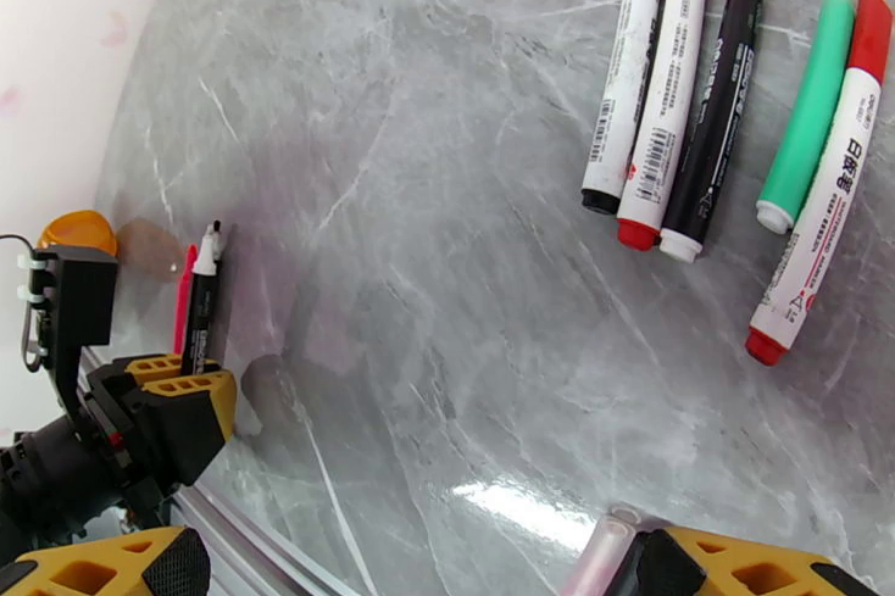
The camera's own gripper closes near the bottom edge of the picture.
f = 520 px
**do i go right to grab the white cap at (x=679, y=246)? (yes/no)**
Yes

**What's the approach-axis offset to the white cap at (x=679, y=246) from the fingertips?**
Around 3.3 in

